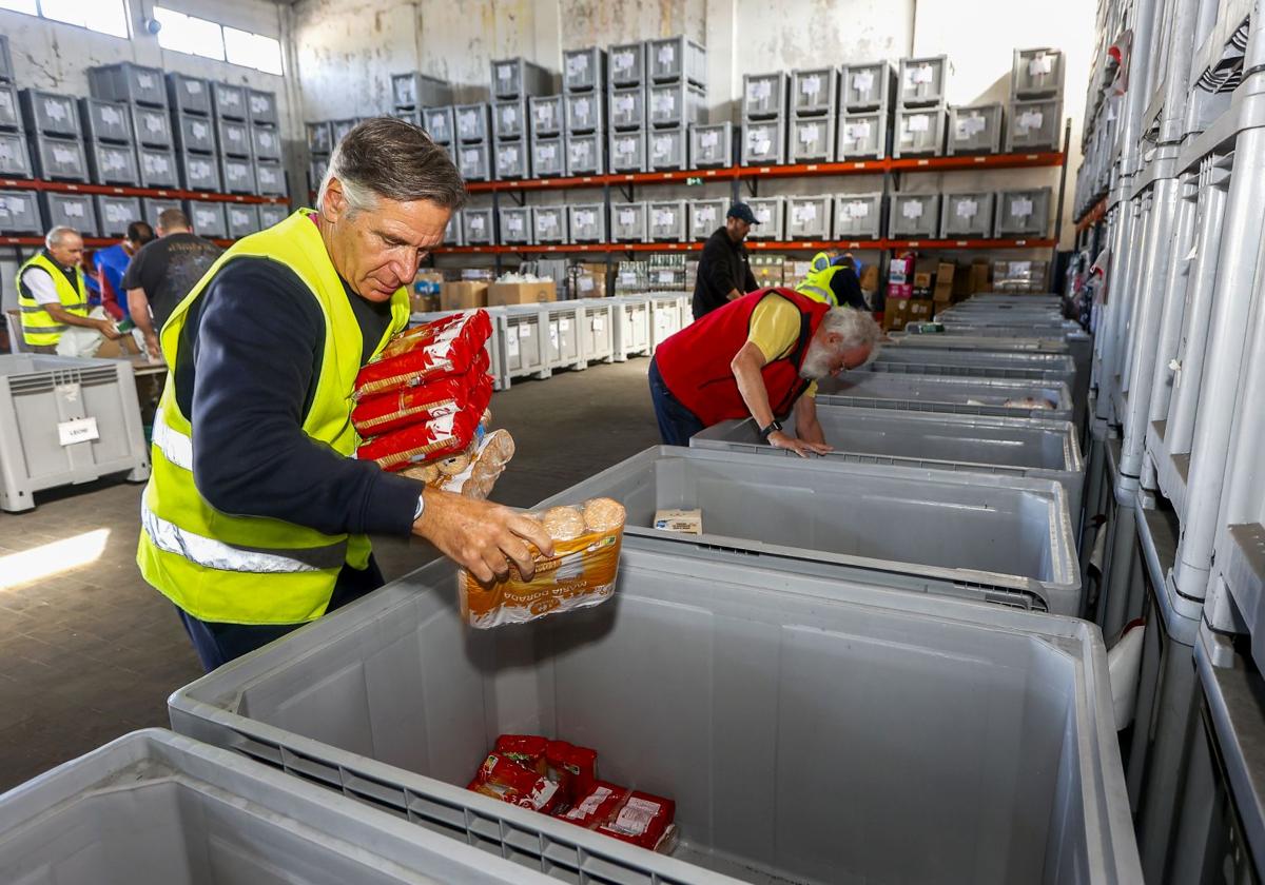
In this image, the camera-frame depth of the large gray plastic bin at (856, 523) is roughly 2.19 m.
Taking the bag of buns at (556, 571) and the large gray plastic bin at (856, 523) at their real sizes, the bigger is the large gray plastic bin.
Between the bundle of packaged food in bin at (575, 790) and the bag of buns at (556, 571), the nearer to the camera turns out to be the bag of buns.
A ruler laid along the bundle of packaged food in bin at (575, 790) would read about 0.36 m.
